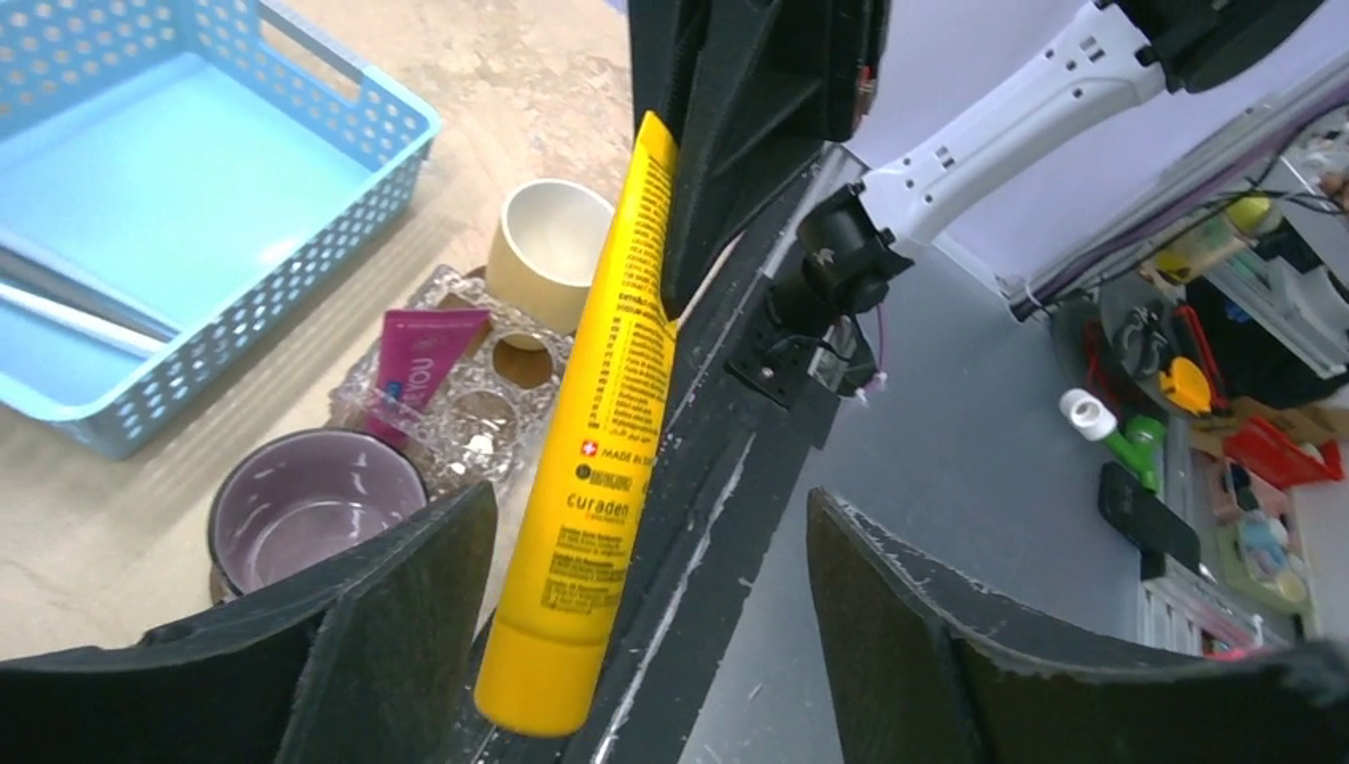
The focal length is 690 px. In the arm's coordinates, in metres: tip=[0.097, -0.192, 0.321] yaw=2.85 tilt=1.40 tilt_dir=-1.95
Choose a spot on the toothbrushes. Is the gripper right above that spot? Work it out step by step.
Toothbrushes: pixel (64, 295)
Spot straight below the gripper: (621, 522)
Offset right in the image ~ -0.245 m
Offset up in the image ~ 0.190 m
Image right, in the arm's axes = (cos(yaw), sin(yaw)) = (cos(2.85), sin(2.85)) = (-0.958, 0.287)
Image up, in the arm's axes = (-sin(yaw), cos(yaw)) = (-0.287, -0.958)
Move = offset right * image right + offset up * image up = -0.245 * (-0.958, 0.287) + 0.190 * (-0.287, -0.958) = (0.180, -0.252) m
New position = tip + move = (0.097, -0.192) + (0.180, -0.252) = (0.277, -0.444) m
Length of the move = sqrt(0.180**2 + (-0.252)**2) = 0.310 m
Lined up (within 0.02 m)? 0.310 >= 0.02, so no
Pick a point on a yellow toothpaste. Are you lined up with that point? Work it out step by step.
Yellow toothpaste: pixel (613, 430)
Spot straight below the gripper: (621, 522)
Offset right in the image ~ -0.006 m
Offset up in the image ~ 0.018 m
Image right, in the arm's axes = (cos(yaw), sin(yaw)) = (cos(2.85), sin(2.85)) = (-0.958, 0.287)
Image up, in the arm's axes = (-sin(yaw), cos(yaw)) = (-0.287, -0.958)
Move = offset right * image right + offset up * image up = -0.006 * (-0.958, 0.287) + 0.018 * (-0.287, -0.958) = (0.001, -0.019) m
New position = tip + move = (0.097, -0.192) + (0.001, -0.019) = (0.098, -0.211) m
Length of the move = sqrt(0.001**2 + (-0.019)**2) = 0.019 m
Lined up (within 0.02 m)? 0.019 < 0.02, so yes
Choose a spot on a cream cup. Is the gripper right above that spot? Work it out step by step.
Cream cup: pixel (549, 245)
Spot straight below the gripper: (621, 522)
Offset right in the image ~ 0.010 m (as if seen from straight overhead; perspective puts the point's pixel left of the landing spot)
Offset up in the image ~ 0.243 m
Image right, in the arm's axes = (cos(yaw), sin(yaw)) = (cos(2.85), sin(2.85)) = (-0.958, 0.287)
Image up, in the arm's axes = (-sin(yaw), cos(yaw)) = (-0.287, -0.958)
Move = offset right * image right + offset up * image up = 0.010 * (-0.958, 0.287) + 0.243 * (-0.287, -0.958) = (-0.079, -0.230) m
New position = tip + move = (0.097, -0.192) + (-0.079, -0.230) = (0.018, -0.422) m
Length of the move = sqrt((-0.079)**2 + (-0.230)**2) = 0.243 m
Lined up (within 0.02 m)? 0.243 >= 0.02, so no
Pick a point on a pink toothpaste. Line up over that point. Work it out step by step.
Pink toothpaste: pixel (417, 358)
Spot straight below the gripper: (621, 522)
Offset right in the image ~ -0.051 m
Offset up in the image ~ 0.121 m
Image right, in the arm's axes = (cos(yaw), sin(yaw)) = (cos(2.85), sin(2.85)) = (-0.958, 0.287)
Image up, in the arm's axes = (-sin(yaw), cos(yaw)) = (-0.287, -0.958)
Move = offset right * image right + offset up * image up = -0.051 * (-0.958, 0.287) + 0.121 * (-0.287, -0.958) = (0.014, -0.131) m
New position = tip + move = (0.097, -0.192) + (0.014, -0.131) = (0.111, -0.323) m
Length of the move = sqrt(0.014**2 + (-0.131)**2) = 0.132 m
Lined up to begin with (within 0.02 m)? 0.132 >= 0.02, so no
